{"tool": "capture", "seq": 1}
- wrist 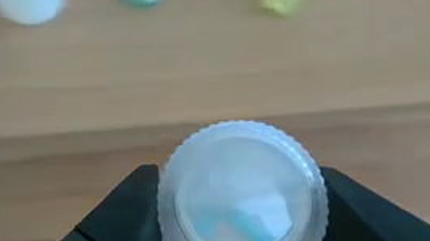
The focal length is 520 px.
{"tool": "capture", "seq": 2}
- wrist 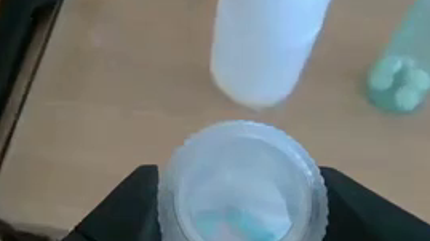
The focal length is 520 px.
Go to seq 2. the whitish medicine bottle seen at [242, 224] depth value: 9.6 cm
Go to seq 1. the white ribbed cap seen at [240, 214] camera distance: 9.6 cm
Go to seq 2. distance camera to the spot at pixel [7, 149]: 17.6 cm
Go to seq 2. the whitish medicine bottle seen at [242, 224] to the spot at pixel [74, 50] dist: 12.4 cm
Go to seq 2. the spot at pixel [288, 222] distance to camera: 9.6 cm
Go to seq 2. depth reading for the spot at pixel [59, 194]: 17.0 cm
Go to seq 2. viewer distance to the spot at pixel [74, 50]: 19.5 cm
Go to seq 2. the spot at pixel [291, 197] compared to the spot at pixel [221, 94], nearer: The spot at pixel [291, 197]
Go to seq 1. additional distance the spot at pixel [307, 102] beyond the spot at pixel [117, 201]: 16.4 cm
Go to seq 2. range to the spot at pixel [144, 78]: 19.2 cm
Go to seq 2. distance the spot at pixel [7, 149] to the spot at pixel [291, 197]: 11.6 cm
